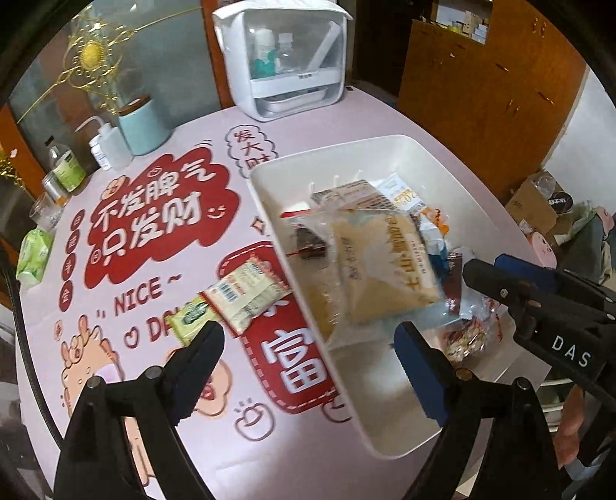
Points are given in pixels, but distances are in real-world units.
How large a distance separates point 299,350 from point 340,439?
11.0cm

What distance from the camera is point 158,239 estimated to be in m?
0.313

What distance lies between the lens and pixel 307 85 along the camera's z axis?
0.408 meters

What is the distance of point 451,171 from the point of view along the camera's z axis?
0.387 m

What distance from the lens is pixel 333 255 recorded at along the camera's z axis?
197 millimetres

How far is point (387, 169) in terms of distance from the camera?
0.339m

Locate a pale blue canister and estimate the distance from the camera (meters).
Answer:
(141, 123), 0.370 meters

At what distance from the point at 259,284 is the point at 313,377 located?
0.118 meters

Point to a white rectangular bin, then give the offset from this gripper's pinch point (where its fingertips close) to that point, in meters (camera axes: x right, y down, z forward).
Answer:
[397, 146], offset (0.136, -0.205, 0.174)

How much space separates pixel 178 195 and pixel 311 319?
333 mm

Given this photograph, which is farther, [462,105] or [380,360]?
[462,105]

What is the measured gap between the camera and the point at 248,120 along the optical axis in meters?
0.474

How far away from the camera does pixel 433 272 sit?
0.206 m

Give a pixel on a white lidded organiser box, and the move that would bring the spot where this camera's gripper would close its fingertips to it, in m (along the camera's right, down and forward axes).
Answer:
(289, 62), offset (-0.035, -0.455, 0.238)

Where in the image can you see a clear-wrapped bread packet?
(381, 265)

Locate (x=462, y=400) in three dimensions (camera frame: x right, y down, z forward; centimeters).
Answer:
(5.0, 4.5, 5.4)

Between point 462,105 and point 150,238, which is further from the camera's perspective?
point 462,105

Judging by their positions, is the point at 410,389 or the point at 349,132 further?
the point at 349,132

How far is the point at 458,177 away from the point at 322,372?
430 millimetres

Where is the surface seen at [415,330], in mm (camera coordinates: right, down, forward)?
(50, 32, 97)

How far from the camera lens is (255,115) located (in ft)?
1.442
